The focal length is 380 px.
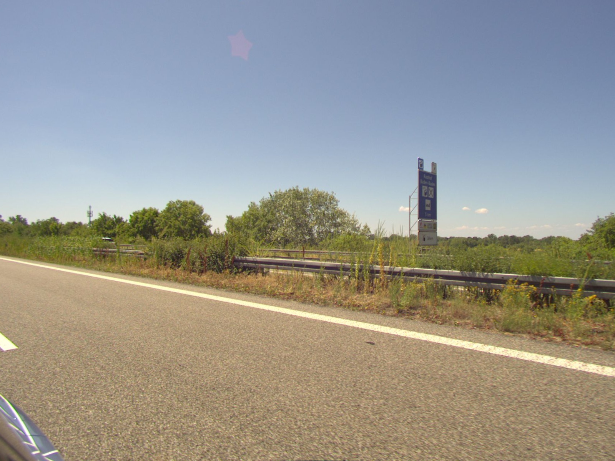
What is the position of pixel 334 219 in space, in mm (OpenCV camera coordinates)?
(3559, -1424, 50896)

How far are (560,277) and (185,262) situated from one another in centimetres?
1155

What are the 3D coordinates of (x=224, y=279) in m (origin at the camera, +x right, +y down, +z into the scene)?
(-2.62, 1.51, 12.32)

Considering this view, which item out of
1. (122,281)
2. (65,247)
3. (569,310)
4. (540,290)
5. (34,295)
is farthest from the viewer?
(65,247)

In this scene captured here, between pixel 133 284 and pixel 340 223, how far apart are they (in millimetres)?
44602

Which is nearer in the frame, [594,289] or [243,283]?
[594,289]

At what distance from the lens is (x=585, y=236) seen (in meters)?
27.3

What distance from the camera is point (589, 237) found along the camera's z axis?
2722 cm

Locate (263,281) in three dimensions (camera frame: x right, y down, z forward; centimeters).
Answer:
(-126, 145, 1117)

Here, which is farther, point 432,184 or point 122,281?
point 432,184

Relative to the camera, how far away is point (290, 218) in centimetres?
4860

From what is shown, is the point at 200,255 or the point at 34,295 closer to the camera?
the point at 34,295

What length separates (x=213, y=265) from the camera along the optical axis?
13.4m

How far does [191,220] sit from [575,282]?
63.1 metres

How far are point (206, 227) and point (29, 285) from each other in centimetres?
6854

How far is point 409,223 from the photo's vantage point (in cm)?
2984

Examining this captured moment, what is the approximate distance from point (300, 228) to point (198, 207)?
94.6ft

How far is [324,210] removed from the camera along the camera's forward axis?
2021 inches

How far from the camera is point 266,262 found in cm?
1154

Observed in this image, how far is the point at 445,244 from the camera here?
31.3 m

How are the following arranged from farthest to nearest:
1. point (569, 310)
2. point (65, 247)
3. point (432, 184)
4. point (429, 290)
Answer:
point (432, 184) > point (65, 247) > point (429, 290) > point (569, 310)

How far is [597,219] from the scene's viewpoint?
27.2m

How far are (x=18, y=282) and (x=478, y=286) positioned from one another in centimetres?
1408
